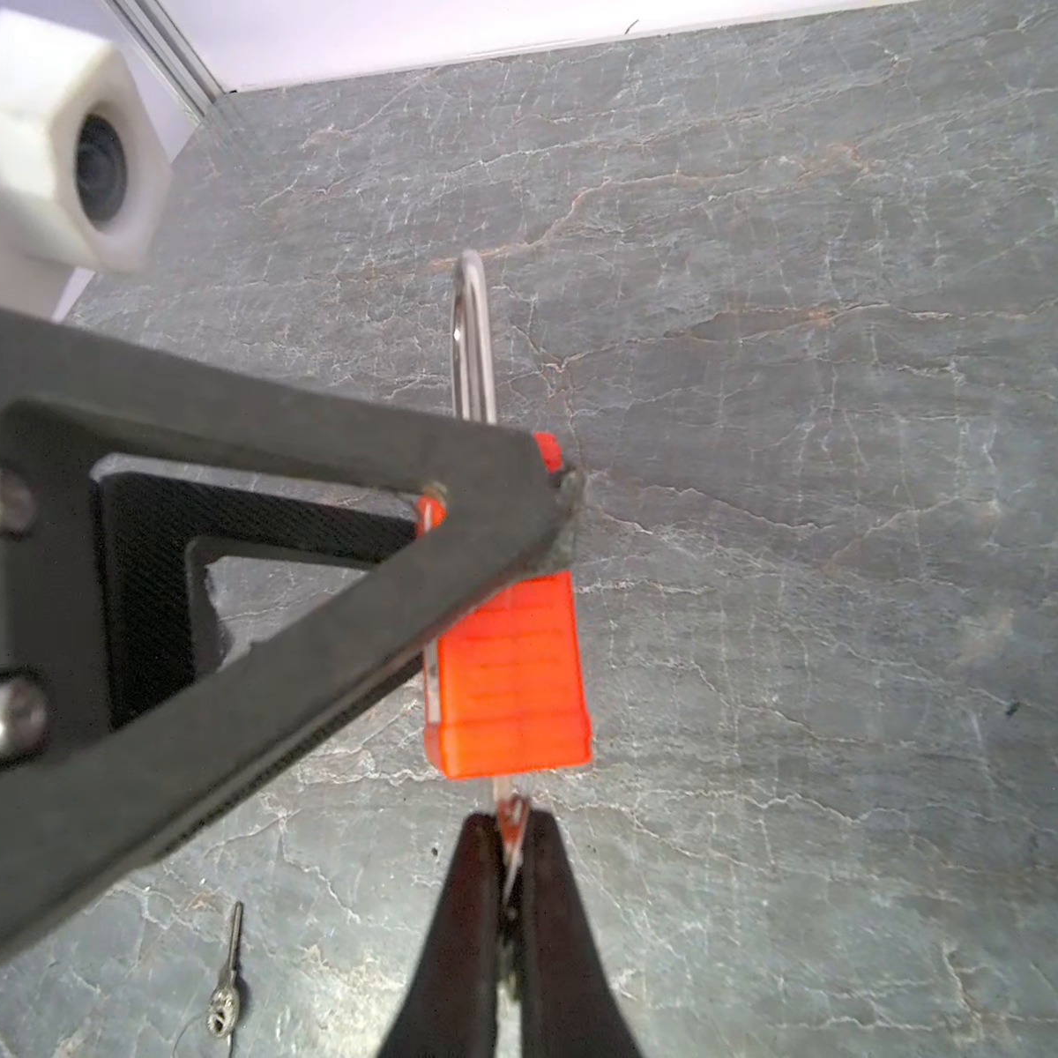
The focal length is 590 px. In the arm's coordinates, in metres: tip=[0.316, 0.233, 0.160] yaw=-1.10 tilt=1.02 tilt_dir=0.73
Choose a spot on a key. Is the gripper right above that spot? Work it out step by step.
Key: at (227, 1001)
Where the gripper would land: (654, 851)
Offset right in the image ≈ -0.182 m
Offset up in the image ≈ -0.051 m
Image right, in the arm's axes = (cos(yaw), sin(yaw)) = (cos(-1.10), sin(-1.10)) = (0.454, -0.891)
Image up, in the arm's axes = (-sin(yaw), cos(yaw)) = (0.891, 0.454)
Move = offset right × image right + offset up × image up = -0.182 × (0.454, -0.891) + (-0.051) × (0.891, 0.454) = (-0.128, 0.139) m
New position = tip + move = (0.316, 0.233) + (-0.128, 0.139) = (0.188, 0.372) m
Distance to move = √((-0.128)² + 0.139²) = 0.189 m
Lined up (within 0.02 m)? 0.189 ≥ 0.02, so no
